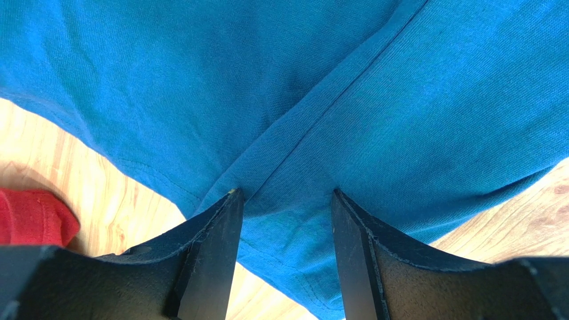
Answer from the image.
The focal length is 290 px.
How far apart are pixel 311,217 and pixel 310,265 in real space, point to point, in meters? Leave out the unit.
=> 0.035
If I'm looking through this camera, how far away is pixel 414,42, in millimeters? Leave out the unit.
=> 106
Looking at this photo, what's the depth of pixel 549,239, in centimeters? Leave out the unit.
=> 13.5
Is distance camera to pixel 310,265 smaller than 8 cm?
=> nope
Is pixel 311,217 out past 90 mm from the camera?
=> yep
